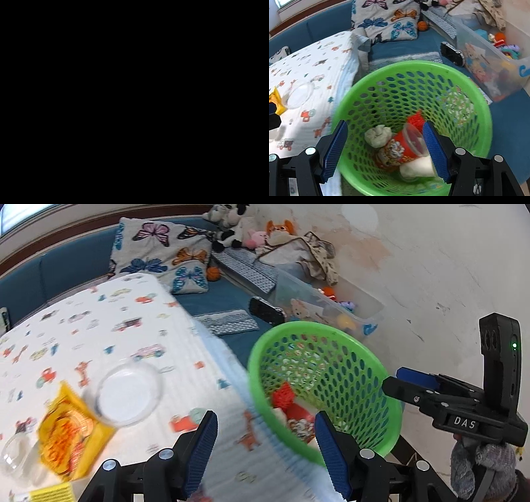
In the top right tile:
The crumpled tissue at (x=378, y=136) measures 6 cm across.
